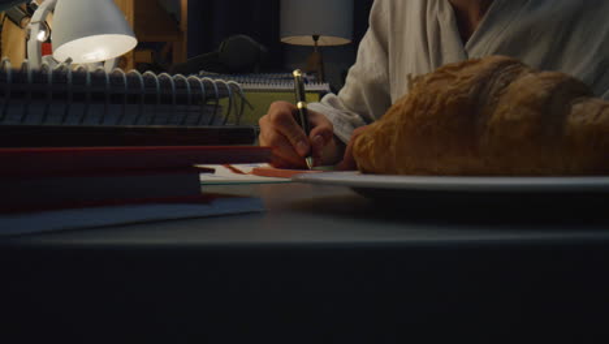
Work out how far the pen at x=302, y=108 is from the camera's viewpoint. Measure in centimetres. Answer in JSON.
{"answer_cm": 89.7}
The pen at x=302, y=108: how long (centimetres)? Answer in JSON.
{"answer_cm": 11.6}
